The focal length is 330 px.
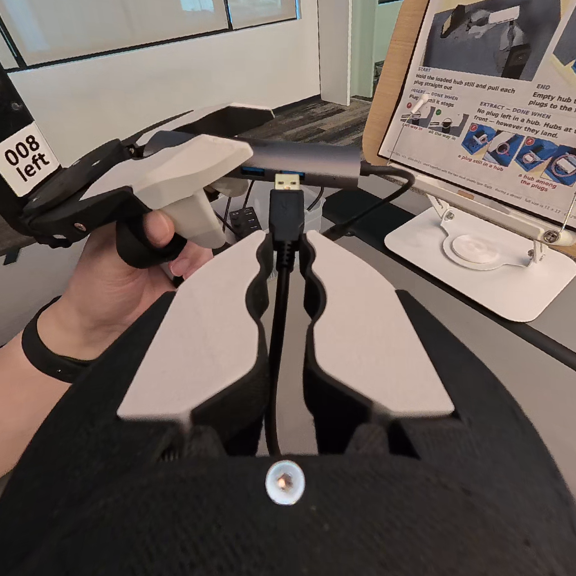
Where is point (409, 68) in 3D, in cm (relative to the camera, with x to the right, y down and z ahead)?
(14.9, -27.1, 37.1)

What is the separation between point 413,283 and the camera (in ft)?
1.51

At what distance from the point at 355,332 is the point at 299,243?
2.55 inches

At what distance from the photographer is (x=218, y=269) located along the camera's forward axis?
0.344 ft

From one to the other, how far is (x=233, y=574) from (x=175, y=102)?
3.11 metres

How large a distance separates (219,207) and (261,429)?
0.39 m

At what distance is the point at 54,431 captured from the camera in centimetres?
6.5

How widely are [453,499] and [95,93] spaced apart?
296.2cm

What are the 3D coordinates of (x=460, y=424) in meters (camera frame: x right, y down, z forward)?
(0.032, 0.025, 0.065)

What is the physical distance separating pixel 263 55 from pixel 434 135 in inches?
122.34

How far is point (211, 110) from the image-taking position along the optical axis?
17.0 centimetres

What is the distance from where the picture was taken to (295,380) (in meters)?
0.38

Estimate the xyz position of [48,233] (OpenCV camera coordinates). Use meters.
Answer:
(-0.127, -0.031, 0.173)

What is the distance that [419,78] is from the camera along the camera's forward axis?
36.8 centimetres

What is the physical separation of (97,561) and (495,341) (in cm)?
43.5

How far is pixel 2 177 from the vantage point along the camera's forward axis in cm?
18.2

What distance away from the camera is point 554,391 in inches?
13.64

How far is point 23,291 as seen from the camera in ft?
1.73
